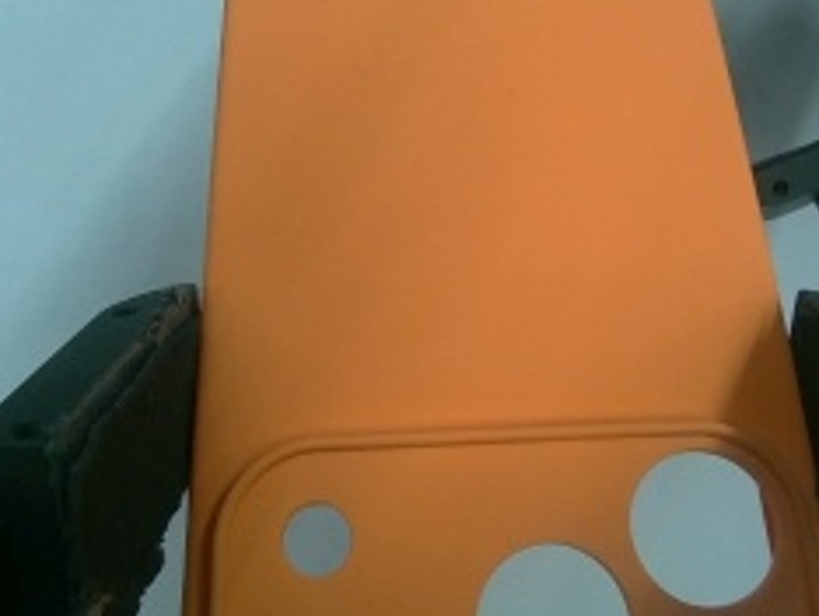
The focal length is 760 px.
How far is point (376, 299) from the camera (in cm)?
8.7
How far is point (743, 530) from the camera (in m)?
0.197
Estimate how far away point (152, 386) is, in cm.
7.5
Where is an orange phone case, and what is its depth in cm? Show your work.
Position in the image: (495, 334)
Endpoints: (204, 283), (775, 283)
Apparent span = 775 - 204 = 571 px
True span: about 6.6 cm
Distance from the camera = focal length * true span / apparent span = 760 * 6.6 / 571 = 8.8 cm
